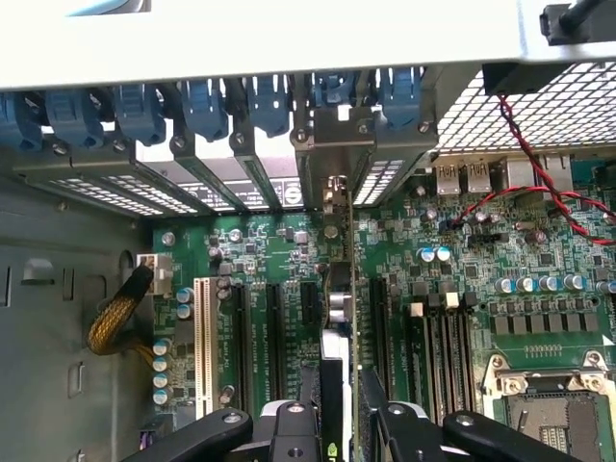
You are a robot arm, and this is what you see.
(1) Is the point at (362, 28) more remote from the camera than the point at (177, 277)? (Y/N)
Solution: N
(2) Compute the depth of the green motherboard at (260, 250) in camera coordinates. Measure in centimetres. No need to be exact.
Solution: 23
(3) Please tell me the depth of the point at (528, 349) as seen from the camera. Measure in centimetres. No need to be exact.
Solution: 22
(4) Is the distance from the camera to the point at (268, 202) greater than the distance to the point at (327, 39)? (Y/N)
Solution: Y
